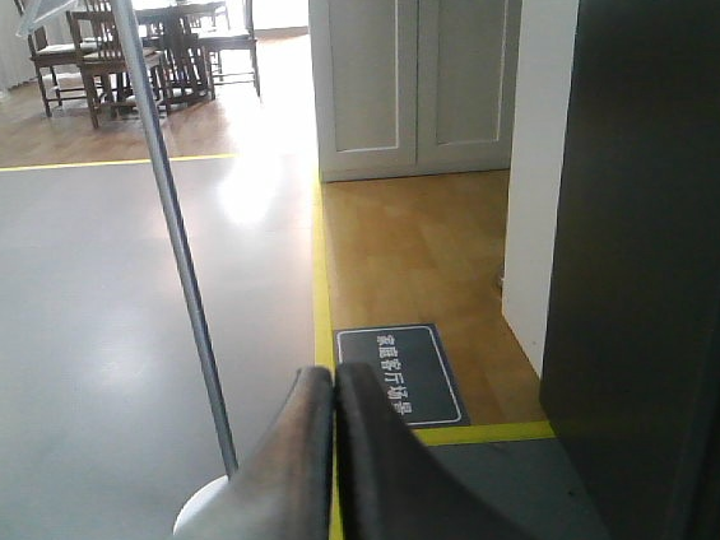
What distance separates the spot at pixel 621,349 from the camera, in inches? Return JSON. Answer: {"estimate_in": 41.3}
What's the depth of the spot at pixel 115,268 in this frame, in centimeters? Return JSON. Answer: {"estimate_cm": 229.4}
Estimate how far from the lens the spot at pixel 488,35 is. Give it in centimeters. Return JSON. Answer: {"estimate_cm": 275.6}
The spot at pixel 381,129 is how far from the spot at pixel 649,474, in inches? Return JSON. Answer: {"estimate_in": 85.4}
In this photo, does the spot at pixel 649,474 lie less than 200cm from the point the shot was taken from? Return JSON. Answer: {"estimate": true}
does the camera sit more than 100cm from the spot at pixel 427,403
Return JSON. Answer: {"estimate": true}
